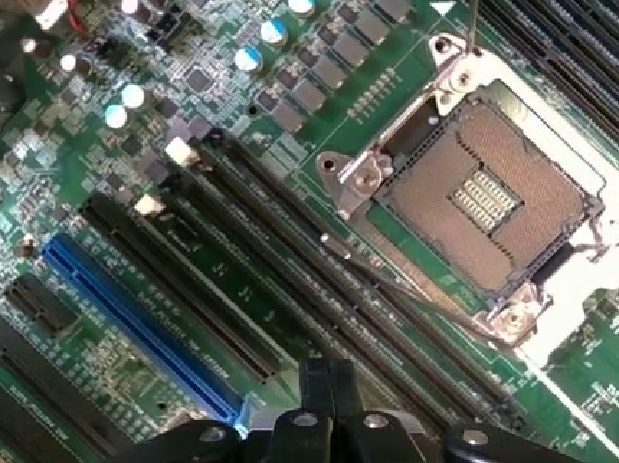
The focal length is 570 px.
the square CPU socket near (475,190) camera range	20 cm
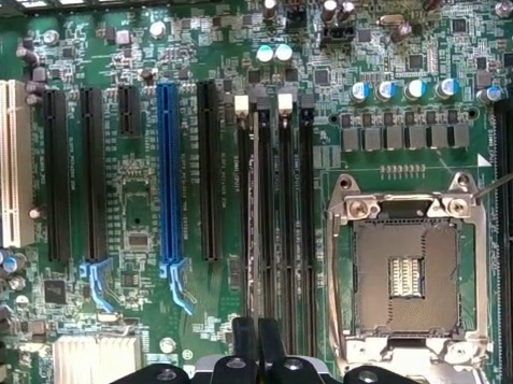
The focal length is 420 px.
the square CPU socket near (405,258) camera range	21 cm
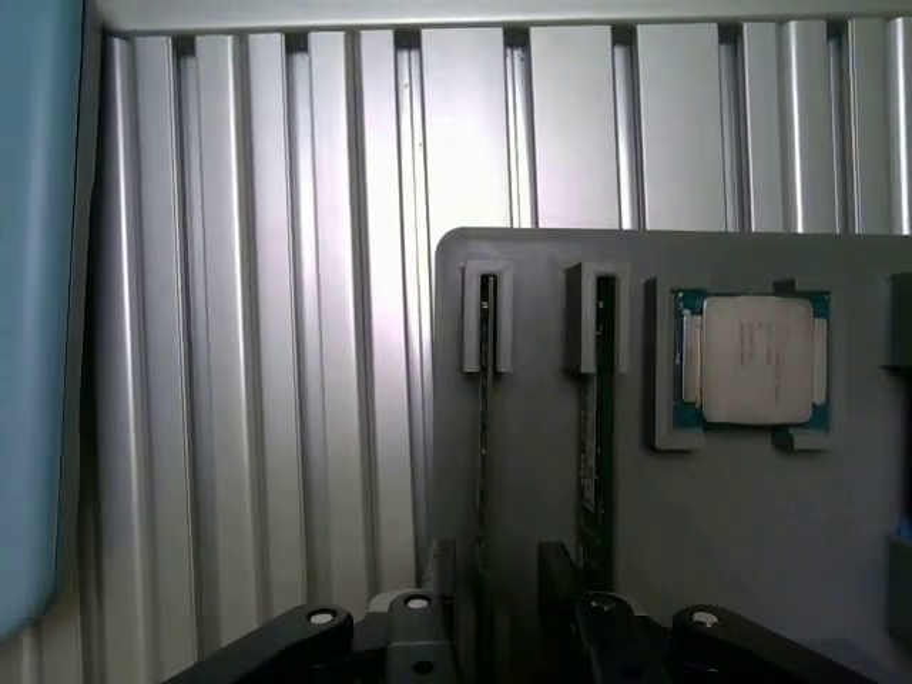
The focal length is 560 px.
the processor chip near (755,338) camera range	18 cm
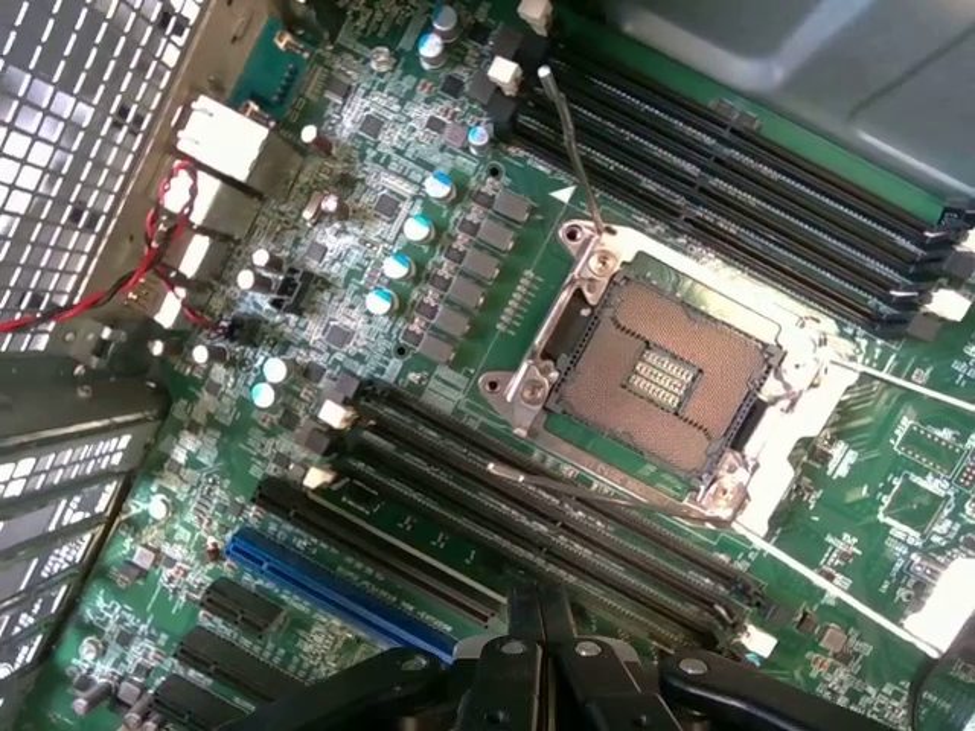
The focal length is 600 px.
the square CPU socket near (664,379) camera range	20 cm
